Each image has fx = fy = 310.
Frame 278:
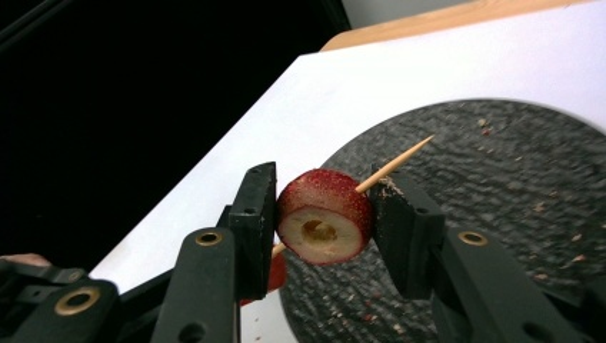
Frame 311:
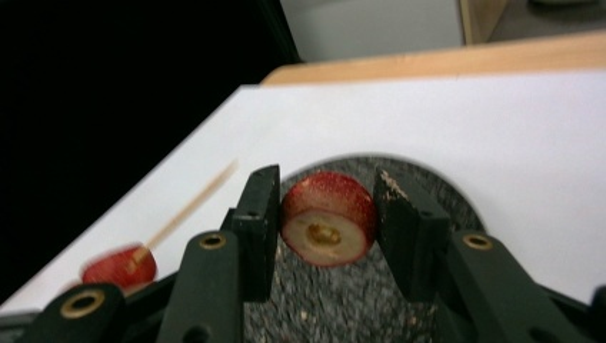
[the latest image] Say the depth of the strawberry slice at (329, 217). 94 mm.
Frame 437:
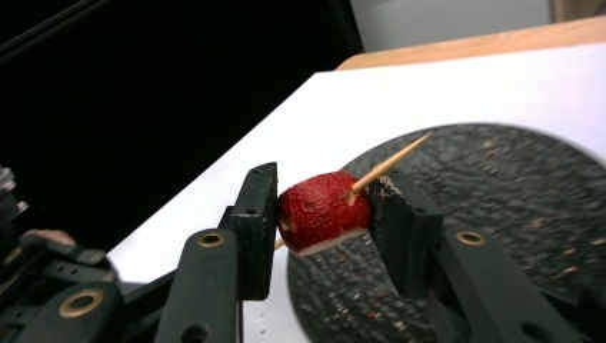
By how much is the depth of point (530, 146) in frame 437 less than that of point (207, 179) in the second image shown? 214 mm.
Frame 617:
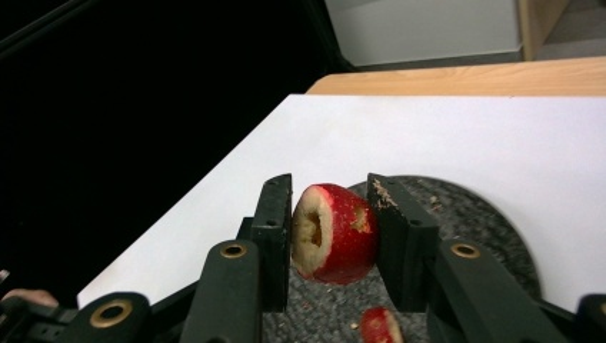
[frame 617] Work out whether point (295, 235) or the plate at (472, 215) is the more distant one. The plate at (472, 215).
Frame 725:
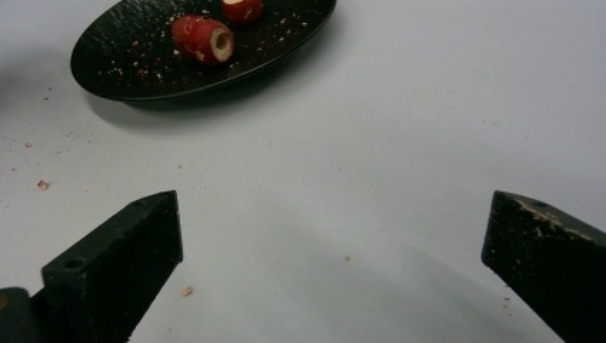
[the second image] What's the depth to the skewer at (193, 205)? 395 mm.
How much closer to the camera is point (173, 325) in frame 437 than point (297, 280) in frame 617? 237 mm.
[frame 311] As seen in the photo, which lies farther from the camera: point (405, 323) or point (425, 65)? Point (425, 65).
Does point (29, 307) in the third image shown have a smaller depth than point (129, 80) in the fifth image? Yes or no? Yes.
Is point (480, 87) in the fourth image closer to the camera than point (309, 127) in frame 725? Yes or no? No.
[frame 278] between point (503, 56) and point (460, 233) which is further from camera Point (503, 56).
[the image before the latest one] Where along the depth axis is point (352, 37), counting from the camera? 1220 mm.
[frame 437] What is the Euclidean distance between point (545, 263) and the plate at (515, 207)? 41 mm.
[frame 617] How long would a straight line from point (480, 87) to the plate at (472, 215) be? 213 mm.
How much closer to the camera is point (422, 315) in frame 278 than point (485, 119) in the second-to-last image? 160 mm.
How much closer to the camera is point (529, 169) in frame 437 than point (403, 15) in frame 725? 33 mm.
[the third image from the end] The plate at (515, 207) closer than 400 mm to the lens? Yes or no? Yes.
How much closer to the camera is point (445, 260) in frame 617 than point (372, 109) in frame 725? 118 mm.
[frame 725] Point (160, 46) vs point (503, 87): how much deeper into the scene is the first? 74 mm.
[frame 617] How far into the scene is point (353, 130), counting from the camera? 430 mm.
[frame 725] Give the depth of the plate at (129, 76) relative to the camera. 218 mm.
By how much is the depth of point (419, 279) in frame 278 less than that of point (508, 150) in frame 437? 143 mm.
